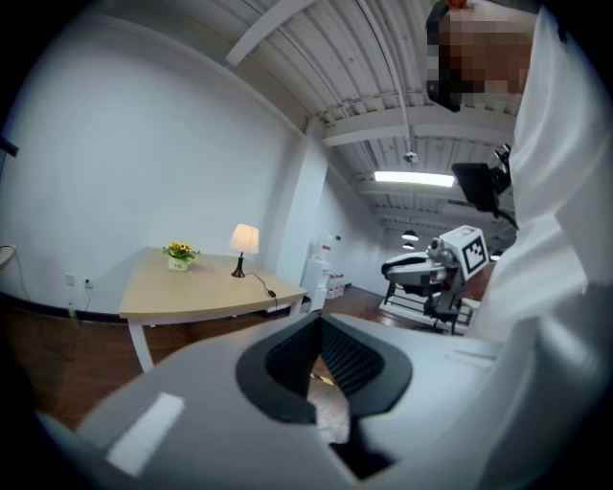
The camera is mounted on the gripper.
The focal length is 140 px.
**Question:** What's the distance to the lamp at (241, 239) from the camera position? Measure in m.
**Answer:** 0.85

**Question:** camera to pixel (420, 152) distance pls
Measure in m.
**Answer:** 1.72

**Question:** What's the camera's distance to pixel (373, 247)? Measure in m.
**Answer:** 4.89

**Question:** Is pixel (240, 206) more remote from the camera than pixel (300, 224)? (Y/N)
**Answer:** N

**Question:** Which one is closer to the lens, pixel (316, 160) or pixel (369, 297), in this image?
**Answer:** pixel (316, 160)

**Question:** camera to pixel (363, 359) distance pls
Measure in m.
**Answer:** 0.06

